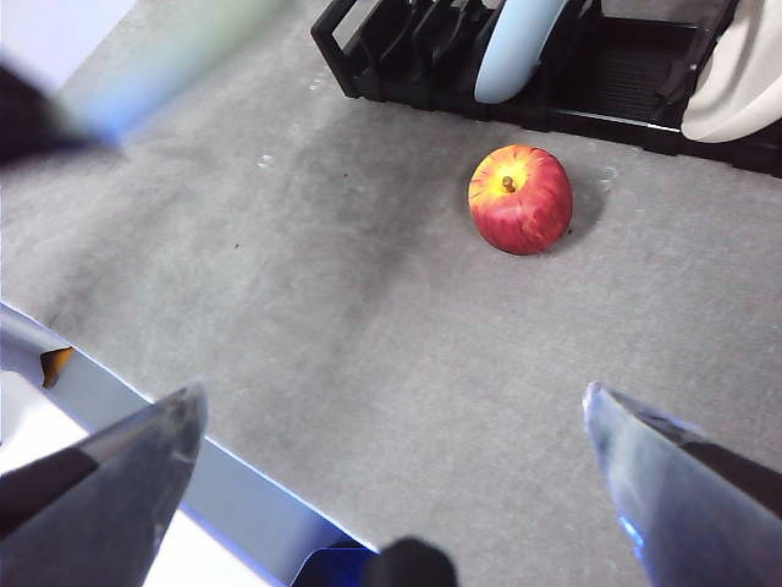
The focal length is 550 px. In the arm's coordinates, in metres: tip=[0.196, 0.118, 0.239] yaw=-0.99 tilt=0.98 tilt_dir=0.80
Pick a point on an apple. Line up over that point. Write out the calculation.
Apple: at (522, 198)
Spot straight below the gripper: (518, 545)
Offset right in the picture ≈ 0.034 m
Offset up in the picture ≈ 0.193 m
Picture right, in the arm's axes = (cos(yaw), sin(yaw)) = (cos(-0.99), sin(-0.99)) = (0.549, -0.836)
Picture up, in the arm's axes = (-sin(yaw), cos(yaw)) = (0.836, 0.549)
Move = offset right × picture right + offset up × picture up = 0.034 × (0.549, -0.836) + 0.193 × (0.836, 0.549) = (0.180, 0.078) m
Target = tip + move = (0.196, 0.118) + (0.180, 0.078) = (0.376, 0.196) m
Length of the move = √(0.180² + 0.078²) = 0.196 m
Lined up before moving (within 0.02 m)? 0.196 ≥ 0.02, so no
